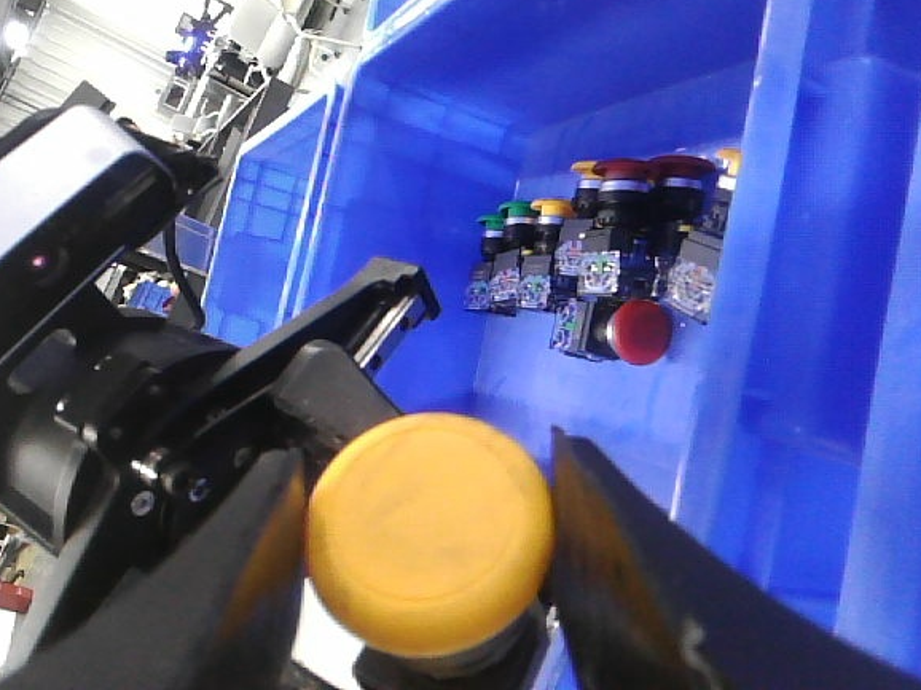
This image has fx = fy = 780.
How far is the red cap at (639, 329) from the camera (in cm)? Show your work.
True span ≈ 3.7 cm
Edge pixels: (639, 300), (639, 364)
Span in pixels = 364 - 300 = 64 px
Distance = focal length * true span / span in pixels = 780 * 3.7 / 64 = 45.1 cm
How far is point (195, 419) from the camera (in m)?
0.193
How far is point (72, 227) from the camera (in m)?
0.172
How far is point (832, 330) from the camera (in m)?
0.205
